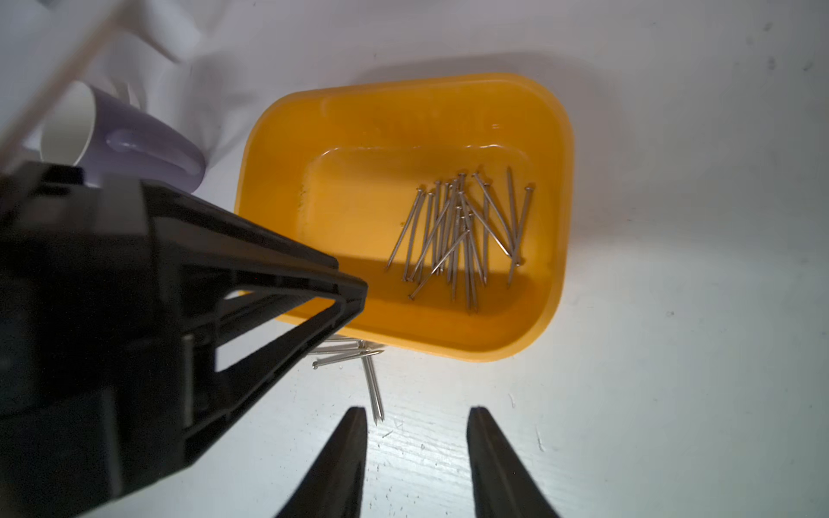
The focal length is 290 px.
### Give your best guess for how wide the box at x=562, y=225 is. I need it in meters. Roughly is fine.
0.17 meters

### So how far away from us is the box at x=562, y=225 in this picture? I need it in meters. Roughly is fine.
0.16 meters

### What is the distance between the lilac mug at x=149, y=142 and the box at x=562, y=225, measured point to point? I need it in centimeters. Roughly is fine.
36 centimeters

